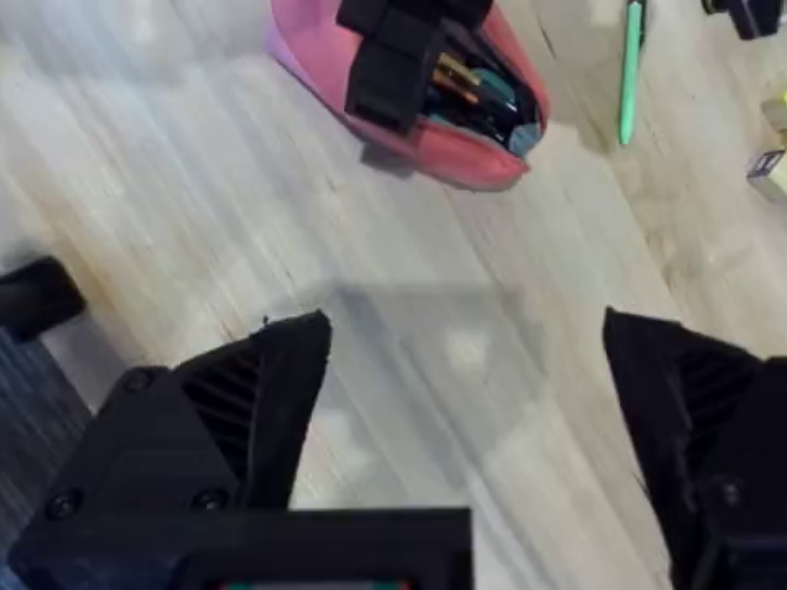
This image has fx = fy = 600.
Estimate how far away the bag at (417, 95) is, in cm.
44.5
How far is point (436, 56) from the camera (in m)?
0.320
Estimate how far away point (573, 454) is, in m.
0.523
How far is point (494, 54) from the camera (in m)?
0.397
